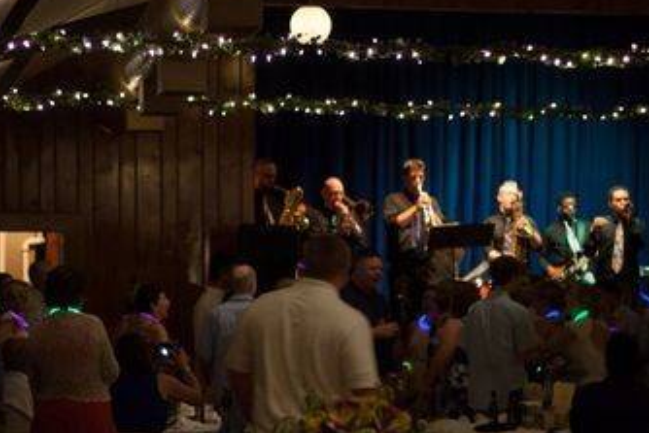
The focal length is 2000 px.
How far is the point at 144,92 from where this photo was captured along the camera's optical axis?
64.6 feet

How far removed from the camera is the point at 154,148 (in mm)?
21760

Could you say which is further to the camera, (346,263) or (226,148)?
(226,148)

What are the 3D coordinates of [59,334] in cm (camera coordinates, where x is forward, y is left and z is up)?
(940, 125, -56)

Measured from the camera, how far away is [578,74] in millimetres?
23271

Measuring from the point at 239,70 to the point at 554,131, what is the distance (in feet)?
12.7

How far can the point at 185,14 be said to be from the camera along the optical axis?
14661 millimetres

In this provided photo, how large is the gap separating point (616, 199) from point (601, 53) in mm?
3653

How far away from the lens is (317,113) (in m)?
21.8

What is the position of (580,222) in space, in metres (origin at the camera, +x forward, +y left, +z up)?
(21.97, -2.78, -0.07)

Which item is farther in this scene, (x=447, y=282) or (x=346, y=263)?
(x=447, y=282)

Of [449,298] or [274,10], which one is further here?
[274,10]

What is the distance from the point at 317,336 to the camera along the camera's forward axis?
642 centimetres

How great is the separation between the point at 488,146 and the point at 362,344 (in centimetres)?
1681

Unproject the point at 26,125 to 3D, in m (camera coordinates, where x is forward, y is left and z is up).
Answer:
(21.47, 3.20, 0.98)

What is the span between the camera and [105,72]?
19.7 metres

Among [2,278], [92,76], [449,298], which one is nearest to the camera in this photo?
[449,298]

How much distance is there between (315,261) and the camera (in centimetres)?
654

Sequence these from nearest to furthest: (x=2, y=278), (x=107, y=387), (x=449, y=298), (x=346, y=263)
(x=346, y=263) < (x=107, y=387) < (x=449, y=298) < (x=2, y=278)

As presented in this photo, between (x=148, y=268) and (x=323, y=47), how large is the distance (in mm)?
5048

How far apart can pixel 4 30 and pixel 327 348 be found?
20.2 feet

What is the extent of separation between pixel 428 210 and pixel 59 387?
11928mm

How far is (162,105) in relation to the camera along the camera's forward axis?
18339 mm
